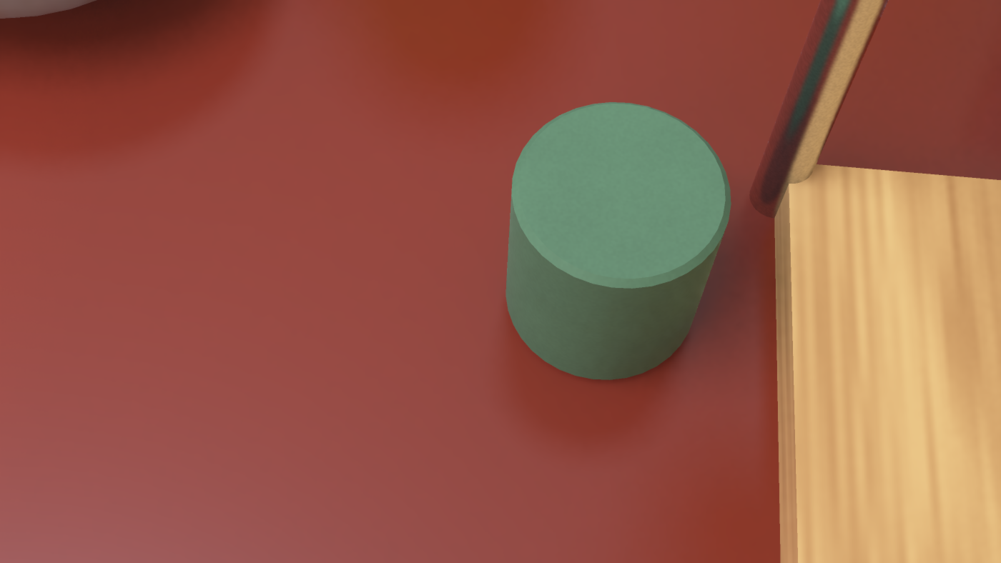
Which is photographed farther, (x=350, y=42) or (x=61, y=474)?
(x=350, y=42)

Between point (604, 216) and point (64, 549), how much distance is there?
0.115 metres

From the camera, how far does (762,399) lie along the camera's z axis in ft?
0.805

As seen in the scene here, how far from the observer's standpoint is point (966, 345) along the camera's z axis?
0.777 feet

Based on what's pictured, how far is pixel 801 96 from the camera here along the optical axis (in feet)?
0.756

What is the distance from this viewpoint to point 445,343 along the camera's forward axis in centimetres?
25.0

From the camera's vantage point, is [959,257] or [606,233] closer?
[606,233]

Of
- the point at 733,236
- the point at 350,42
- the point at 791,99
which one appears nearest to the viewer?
the point at 791,99

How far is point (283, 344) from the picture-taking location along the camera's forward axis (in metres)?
0.249

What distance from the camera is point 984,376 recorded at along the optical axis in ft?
0.768

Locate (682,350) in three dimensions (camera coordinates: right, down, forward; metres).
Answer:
(0.036, 0.014, 0.250)

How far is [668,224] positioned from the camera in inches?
8.51

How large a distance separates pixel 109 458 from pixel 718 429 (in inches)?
4.55

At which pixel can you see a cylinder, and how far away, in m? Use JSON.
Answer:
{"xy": [612, 238], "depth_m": 0.215}

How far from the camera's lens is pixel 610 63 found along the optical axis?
0.929 ft

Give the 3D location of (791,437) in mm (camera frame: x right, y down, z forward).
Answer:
(53, 29, 231)
